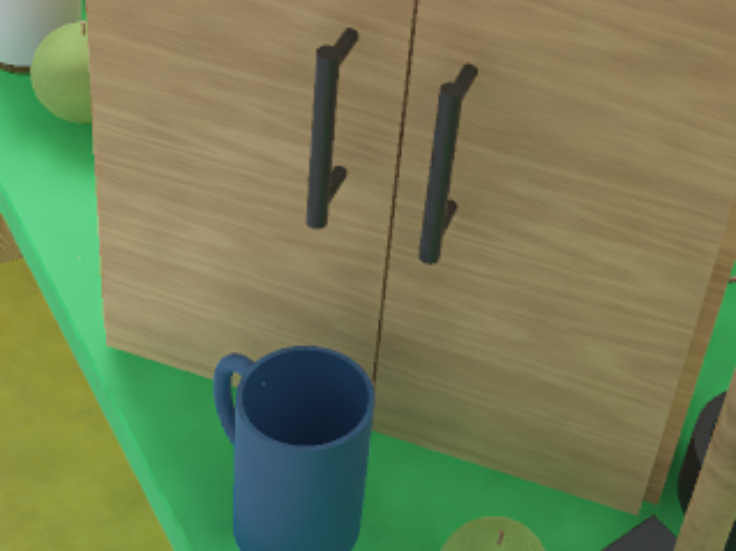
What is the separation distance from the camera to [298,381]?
0.859m

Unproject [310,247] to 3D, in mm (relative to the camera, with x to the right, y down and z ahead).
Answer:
(-31, -15, 855)

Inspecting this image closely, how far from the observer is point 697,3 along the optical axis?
662mm

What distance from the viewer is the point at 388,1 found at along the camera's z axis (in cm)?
72.5

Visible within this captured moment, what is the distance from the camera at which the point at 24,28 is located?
1.121 m

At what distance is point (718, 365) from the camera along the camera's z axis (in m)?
0.998

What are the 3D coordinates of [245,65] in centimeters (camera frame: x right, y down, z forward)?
(-6.0, -10.5, 78.5)

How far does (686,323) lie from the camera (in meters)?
0.791

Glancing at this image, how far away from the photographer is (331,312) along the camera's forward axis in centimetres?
88.4

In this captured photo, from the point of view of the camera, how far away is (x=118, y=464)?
1.715m

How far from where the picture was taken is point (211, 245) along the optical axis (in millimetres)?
883
